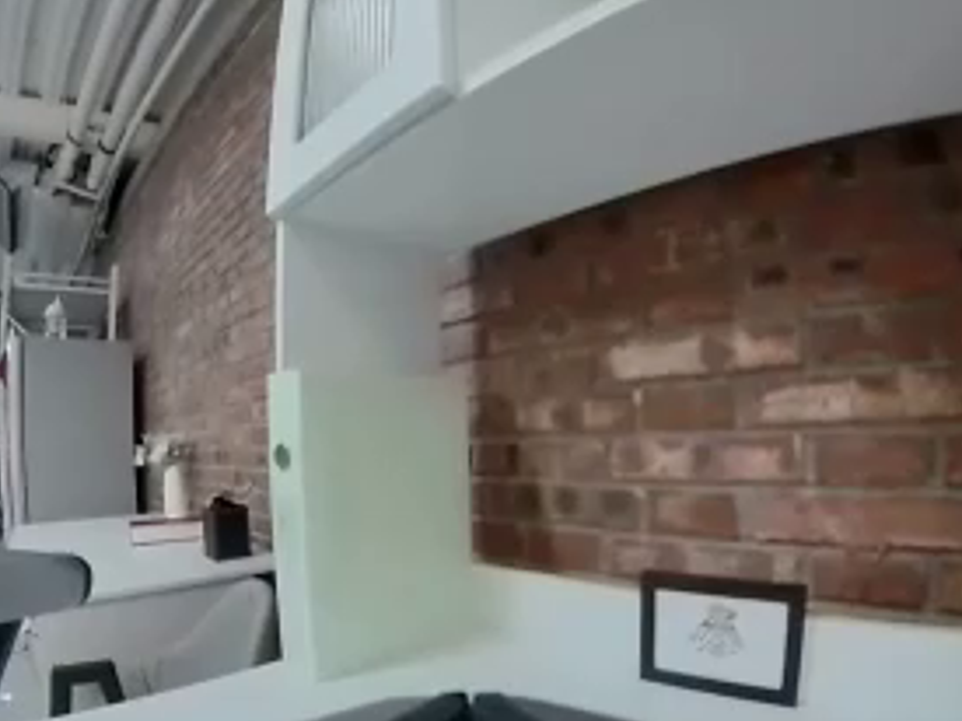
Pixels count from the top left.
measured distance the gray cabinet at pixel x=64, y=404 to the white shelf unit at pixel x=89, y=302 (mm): 864
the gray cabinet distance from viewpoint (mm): 1921
